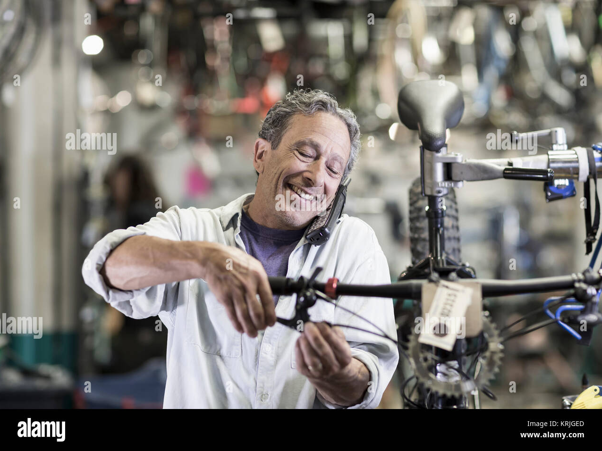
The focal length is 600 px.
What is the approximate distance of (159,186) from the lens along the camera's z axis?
3.97 meters

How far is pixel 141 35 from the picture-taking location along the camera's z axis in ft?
10.3

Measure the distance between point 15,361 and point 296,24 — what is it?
7.71 ft

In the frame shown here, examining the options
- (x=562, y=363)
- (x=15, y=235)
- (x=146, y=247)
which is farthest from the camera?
(x=562, y=363)

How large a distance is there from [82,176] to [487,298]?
270 centimetres

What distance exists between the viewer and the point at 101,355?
3169mm

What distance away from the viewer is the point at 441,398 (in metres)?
0.95

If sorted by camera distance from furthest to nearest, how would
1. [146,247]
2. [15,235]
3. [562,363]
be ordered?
1. [562,363]
2. [15,235]
3. [146,247]

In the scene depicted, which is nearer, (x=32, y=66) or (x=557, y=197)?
(x=557, y=197)

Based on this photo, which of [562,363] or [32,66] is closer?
[32,66]

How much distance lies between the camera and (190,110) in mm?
3318

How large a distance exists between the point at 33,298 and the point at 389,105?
2068 mm

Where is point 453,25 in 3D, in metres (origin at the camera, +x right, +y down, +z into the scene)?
(0.79, -1.03, 3.07)

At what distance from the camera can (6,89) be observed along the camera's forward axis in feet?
9.39

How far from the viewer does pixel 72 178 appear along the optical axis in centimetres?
317

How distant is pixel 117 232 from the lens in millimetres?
983

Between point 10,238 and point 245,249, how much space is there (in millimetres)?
2323

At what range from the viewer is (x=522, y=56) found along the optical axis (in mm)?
3127

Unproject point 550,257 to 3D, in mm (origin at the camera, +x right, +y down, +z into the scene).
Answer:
(1624, 208, 3880)

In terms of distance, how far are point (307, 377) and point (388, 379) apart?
0.63 ft

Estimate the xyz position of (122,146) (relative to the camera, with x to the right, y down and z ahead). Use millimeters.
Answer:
(-1127, -499, 3759)

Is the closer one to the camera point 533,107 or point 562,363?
point 533,107
